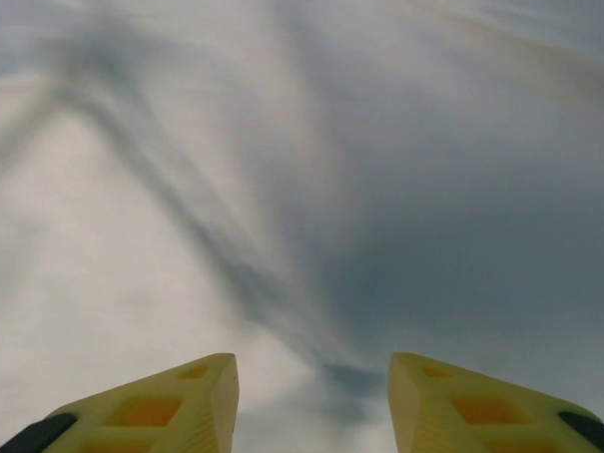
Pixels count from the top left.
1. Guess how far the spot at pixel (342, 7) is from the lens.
About 14.3 cm.
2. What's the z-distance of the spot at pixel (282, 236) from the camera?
About 14.1 cm.
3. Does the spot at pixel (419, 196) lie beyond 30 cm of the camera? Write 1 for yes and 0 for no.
0
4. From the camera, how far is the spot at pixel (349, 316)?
About 13.8 cm.
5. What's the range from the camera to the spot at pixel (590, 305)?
About 13.5 cm.
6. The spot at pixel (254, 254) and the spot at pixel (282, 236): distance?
About 1.2 cm.
